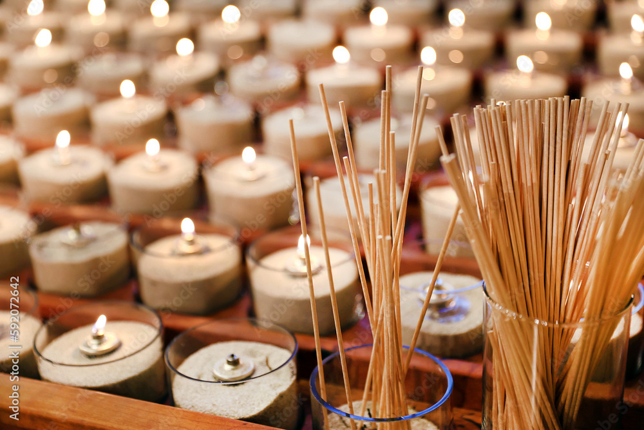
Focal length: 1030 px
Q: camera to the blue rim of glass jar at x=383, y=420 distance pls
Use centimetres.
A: 55.4 cm.
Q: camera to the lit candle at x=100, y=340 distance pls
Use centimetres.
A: 68.5 cm.
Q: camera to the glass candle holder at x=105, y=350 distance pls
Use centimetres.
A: 68.1 cm.
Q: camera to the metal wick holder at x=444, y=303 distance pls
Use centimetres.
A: 68.0 cm.
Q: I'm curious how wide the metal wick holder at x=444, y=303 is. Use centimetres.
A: 3.5 cm.
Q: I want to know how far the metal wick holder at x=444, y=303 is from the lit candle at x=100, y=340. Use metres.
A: 0.231 m.
